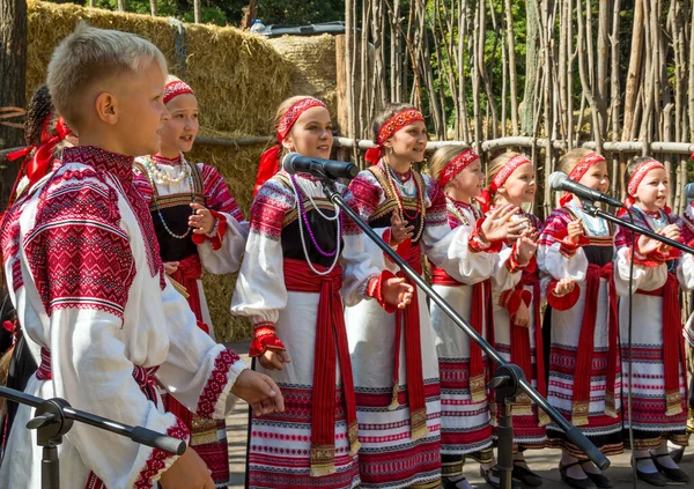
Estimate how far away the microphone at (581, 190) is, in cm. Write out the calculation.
Opposite edges: (548, 180), (624, 204)
True span across the view ≈ 28.0 cm
Apparent span = sqrt((624 - 548)^2 + (204 - 180)^2) = 80 px
Focal length ≈ 970 px
Depth = focal length * true span / apparent span = 970 * 28.0 / 80 = 339.5 cm
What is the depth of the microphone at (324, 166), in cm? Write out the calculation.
Opposite edges: (282, 160), (357, 173)
True span across the view ≈ 22.4 cm
Apparent span = sqrt((357 - 282)^2 + (173 - 160)^2) = 76 px
Depth = focal length * true span / apparent span = 970 * 22.4 / 76 = 285.9 cm
